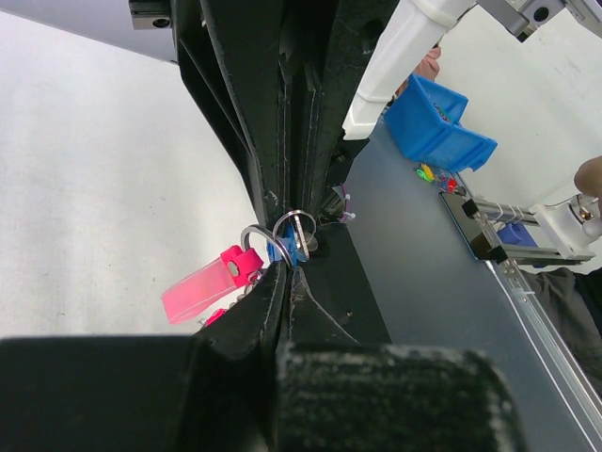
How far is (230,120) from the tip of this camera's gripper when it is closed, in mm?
62

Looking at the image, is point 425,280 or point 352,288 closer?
point 352,288

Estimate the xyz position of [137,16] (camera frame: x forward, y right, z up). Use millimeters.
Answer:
(126, -56, 74)

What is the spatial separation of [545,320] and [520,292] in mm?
67

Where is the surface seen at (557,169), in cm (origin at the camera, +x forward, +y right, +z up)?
(180.1, 127.3, 29.7)

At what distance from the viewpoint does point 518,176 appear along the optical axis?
1934 millimetres

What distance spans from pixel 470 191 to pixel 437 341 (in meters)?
0.464

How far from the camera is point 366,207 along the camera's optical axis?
0.608 meters

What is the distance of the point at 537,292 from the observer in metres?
0.827

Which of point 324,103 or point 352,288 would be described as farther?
point 352,288

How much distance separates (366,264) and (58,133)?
40.9cm

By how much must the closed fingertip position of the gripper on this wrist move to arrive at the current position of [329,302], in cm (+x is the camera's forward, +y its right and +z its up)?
(30.2, 4.2, -7.1)

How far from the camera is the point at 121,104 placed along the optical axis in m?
0.468

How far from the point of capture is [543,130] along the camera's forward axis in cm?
182.5

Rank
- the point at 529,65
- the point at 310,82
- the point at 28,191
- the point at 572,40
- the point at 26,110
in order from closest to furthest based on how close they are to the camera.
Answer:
the point at 310,82 → the point at 28,191 → the point at 26,110 → the point at 572,40 → the point at 529,65

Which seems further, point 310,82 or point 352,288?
point 352,288

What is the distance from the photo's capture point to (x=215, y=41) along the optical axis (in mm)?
83

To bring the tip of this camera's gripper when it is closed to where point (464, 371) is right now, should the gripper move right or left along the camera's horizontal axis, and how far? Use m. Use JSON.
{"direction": "right", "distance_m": 0.019}

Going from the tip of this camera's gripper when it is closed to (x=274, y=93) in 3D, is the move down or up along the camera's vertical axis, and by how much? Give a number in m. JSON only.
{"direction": "up", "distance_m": 0.053}

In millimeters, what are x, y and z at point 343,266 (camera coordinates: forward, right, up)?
(500, 60, -48)

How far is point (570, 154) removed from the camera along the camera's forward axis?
1.754 metres

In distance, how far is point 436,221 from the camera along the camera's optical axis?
69.9 cm

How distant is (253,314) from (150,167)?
0.389m

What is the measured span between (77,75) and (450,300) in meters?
0.609

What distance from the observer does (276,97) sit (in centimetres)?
9.9

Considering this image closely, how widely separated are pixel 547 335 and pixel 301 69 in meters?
0.755

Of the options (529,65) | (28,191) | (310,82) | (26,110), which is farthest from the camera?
(529,65)
